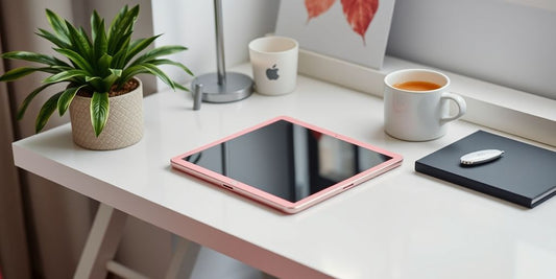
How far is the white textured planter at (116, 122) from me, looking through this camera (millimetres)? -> 1779
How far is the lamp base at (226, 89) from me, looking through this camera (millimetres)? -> 1958
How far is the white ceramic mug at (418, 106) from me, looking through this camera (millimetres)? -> 1786
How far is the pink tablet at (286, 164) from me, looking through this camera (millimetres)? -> 1757
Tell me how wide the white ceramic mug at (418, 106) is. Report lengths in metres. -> 0.111
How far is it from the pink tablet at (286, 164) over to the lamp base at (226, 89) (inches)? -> 9.6
